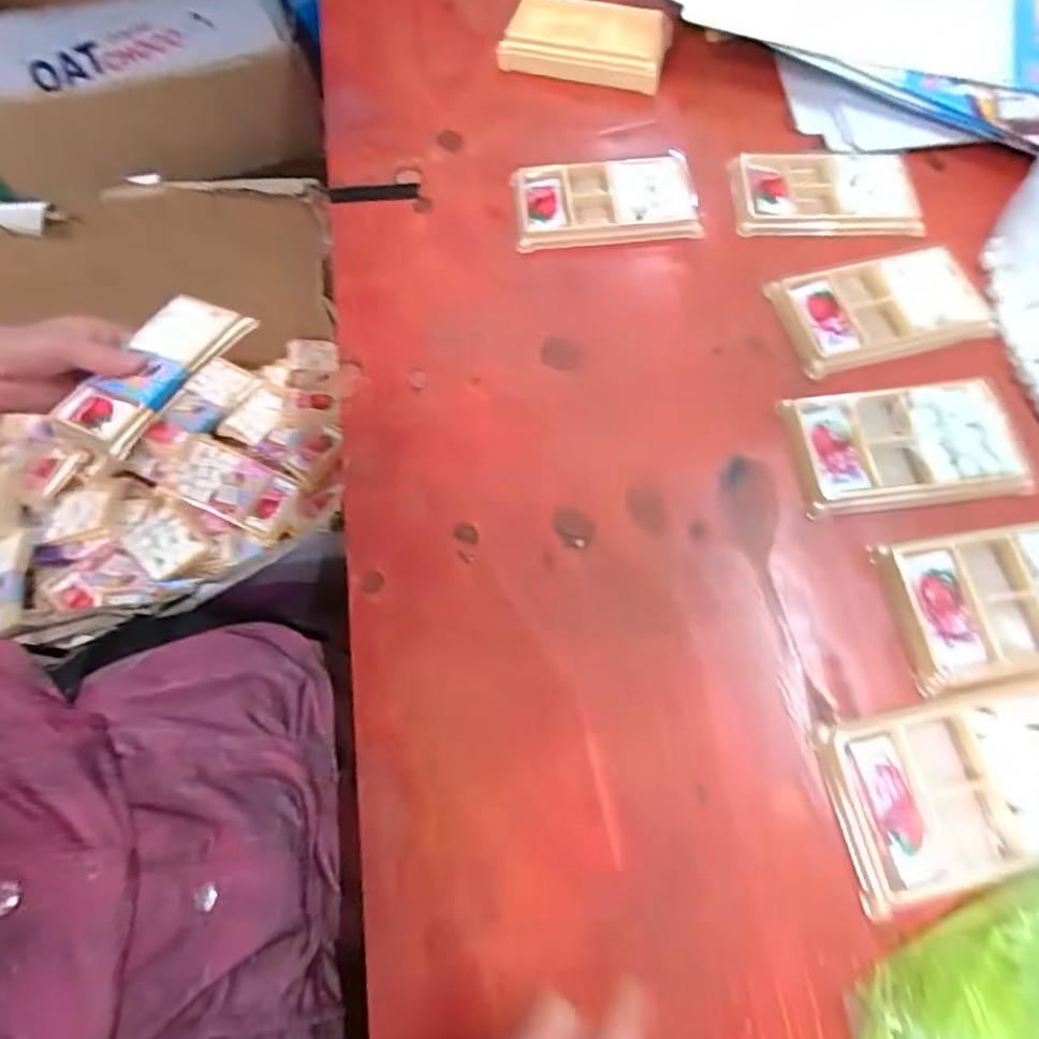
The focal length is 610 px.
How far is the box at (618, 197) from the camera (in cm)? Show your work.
Edge pixels: (514, 209), (696, 194)
True size: about 13.8 cm
Size in pixels = sqrt((696 - 514)^2 + (209 - 194)^2) = 183 px
Distance from the camera = focal length * true size / size in pixels = 610 * 13.8 / 183 = 46.0 cm
